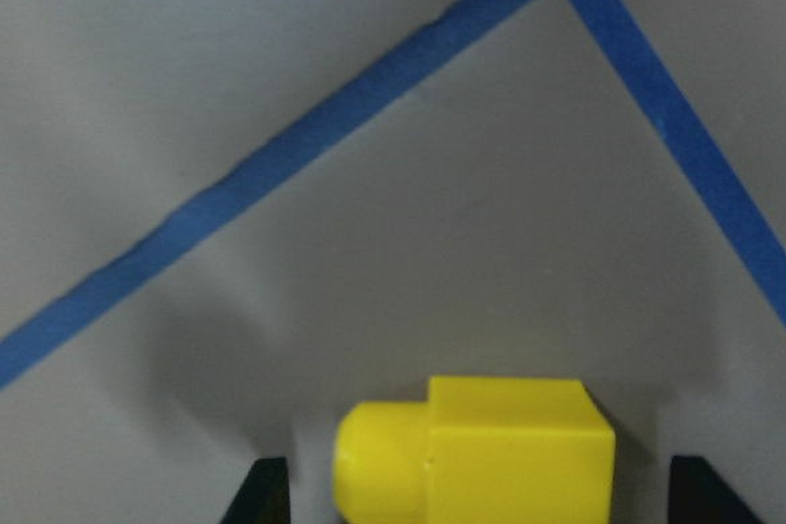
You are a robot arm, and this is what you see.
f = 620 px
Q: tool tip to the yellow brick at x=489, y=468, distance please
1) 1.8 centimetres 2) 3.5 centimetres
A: 2
